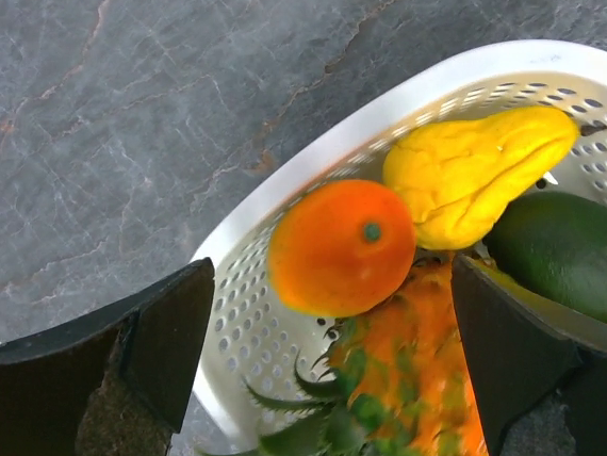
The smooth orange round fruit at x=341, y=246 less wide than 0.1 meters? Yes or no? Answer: Yes.
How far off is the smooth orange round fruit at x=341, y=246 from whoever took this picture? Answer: 0.15 meters.
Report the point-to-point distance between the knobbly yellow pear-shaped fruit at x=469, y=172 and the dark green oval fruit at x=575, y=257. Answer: 0.06 meters.
